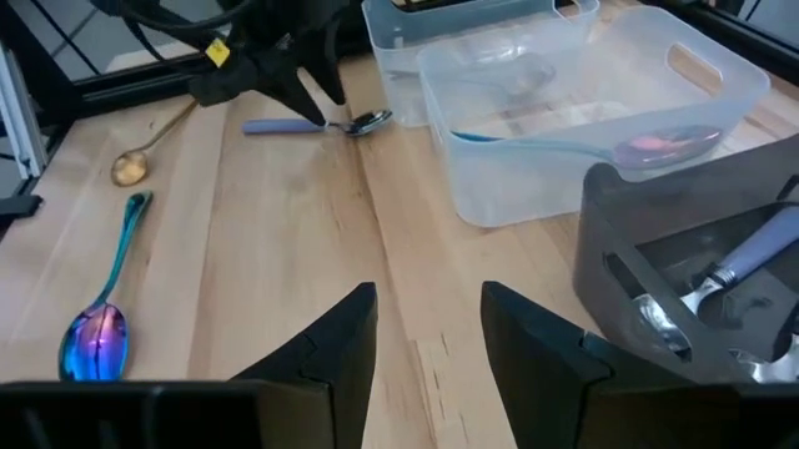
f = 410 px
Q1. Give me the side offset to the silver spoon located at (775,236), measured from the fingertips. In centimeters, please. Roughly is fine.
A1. 22 cm right

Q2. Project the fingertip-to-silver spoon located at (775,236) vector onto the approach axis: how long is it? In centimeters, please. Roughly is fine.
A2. 13 cm

